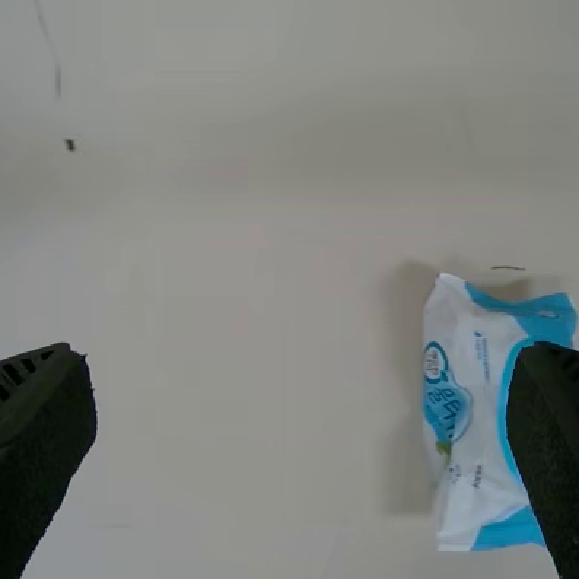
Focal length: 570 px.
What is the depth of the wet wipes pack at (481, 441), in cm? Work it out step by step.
Actual span ≈ 12.9 cm
Endpoints: (466, 550), (502, 303)
Span in pixels = sqrt((502 - 466)^2 + (550 - 303)^2) = 250 px
Distance from the camera = focal length * actual span / span in pixels = 570 * 12.9 / 250 = 29.4 cm
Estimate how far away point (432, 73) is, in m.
0.359
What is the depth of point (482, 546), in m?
0.292
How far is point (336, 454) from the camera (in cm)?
30.9
